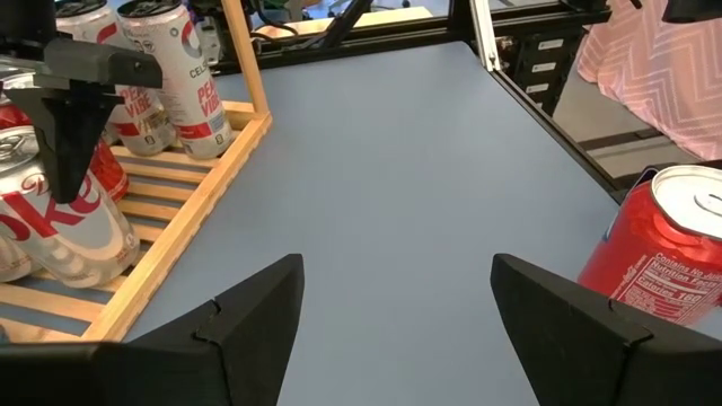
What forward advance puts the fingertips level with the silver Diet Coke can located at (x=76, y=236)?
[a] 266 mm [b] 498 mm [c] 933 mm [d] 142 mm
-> [d]
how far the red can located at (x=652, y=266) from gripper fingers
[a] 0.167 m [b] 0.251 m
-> [a]
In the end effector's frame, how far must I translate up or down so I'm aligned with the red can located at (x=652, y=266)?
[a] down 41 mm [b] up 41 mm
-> [a]
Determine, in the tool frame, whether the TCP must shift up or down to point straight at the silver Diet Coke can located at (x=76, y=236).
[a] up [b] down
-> [b]
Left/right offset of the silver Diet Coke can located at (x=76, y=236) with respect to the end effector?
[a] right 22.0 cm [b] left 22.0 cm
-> [b]
